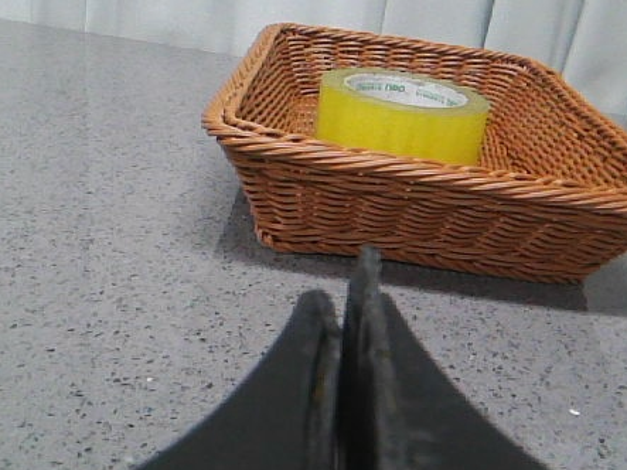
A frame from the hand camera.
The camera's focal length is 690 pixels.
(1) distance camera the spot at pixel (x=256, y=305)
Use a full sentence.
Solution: In camera coordinates, the spot at pixel (x=256, y=305) has a depth of 31.0 centimeters.
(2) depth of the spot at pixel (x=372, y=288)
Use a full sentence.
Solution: The distance from the camera to the spot at pixel (x=372, y=288) is 11.4 centimeters.
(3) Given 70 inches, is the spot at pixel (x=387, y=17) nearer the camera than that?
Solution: Yep
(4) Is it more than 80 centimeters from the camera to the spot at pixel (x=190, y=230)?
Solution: Nope
